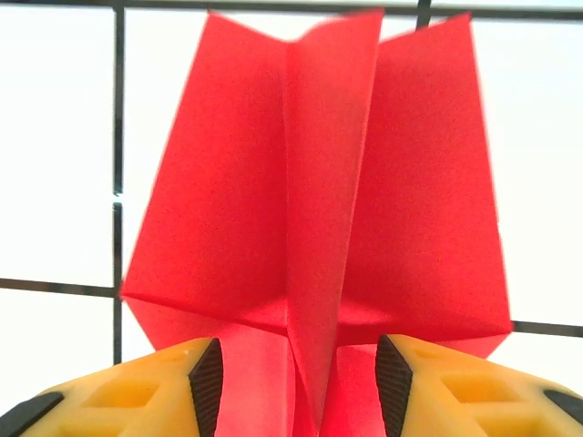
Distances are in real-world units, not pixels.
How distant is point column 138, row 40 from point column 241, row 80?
0.038 m
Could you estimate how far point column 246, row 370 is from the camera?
0.120 m
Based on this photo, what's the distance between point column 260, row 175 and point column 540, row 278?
0.099 m
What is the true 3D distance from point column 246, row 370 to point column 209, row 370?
0.033 m
